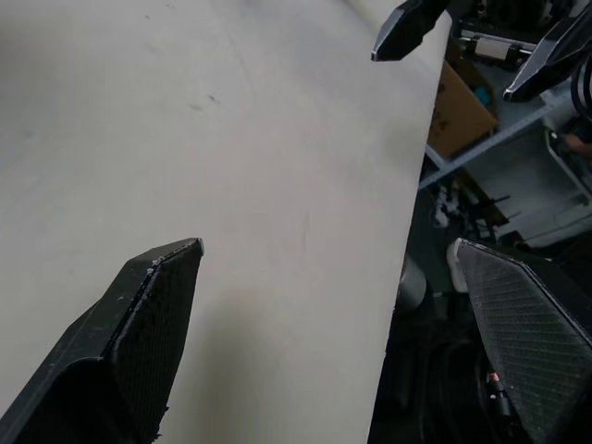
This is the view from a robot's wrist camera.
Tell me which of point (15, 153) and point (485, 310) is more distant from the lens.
Point (15, 153).
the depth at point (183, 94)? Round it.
About 6 inches.
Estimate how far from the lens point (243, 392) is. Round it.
About 4 inches.
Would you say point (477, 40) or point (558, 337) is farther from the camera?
Point (477, 40).
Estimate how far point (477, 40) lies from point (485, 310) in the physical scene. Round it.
About 8 inches.
